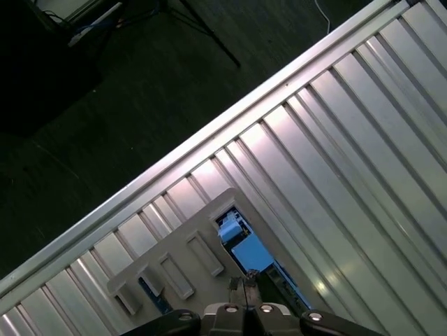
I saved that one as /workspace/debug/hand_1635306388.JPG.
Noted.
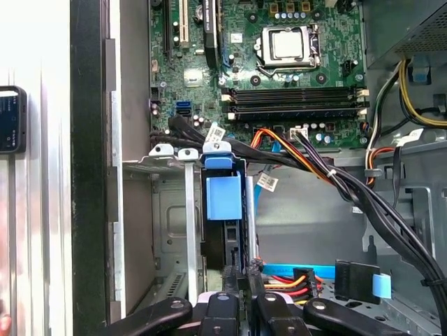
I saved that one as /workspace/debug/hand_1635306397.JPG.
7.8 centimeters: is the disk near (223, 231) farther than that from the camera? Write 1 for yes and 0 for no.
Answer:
1
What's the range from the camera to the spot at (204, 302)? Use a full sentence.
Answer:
The estimated depth of the spot at (204, 302) from the camera is 11.8 centimeters.
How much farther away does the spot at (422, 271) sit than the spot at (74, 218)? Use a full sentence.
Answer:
With the spot at (74, 218) set to zero depth, the spot at (422, 271) sits at 4.4 centimeters.
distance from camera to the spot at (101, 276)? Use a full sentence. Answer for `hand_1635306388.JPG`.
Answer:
The distance between the lens and the spot at (101, 276) is 35.1 centimeters.
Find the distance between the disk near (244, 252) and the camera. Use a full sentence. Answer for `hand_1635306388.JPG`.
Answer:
The distance from the camera to the disk near (244, 252) is 20.0 centimeters.
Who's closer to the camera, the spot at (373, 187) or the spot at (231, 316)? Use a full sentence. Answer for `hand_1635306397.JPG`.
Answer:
Measured from the camera, the closer of the spot at (373, 187) and the spot at (231, 316) is the spot at (231, 316).
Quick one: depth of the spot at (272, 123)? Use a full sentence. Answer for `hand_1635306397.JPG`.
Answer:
The spot at (272, 123) is at a depth of 30.8 centimeters.
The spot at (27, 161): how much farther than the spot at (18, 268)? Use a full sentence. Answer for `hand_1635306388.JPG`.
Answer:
With the spot at (18, 268) set to zero depth, the spot at (27, 161) sits at 80.3 centimeters.
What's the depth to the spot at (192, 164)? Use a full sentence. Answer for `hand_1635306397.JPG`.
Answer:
In camera coordinates, the spot at (192, 164) has a depth of 17.3 centimeters.
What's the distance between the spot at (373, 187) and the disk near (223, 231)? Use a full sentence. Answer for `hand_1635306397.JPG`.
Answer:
distance from the spot at (373, 187) to the disk near (223, 231) is roughly 19.8 centimeters
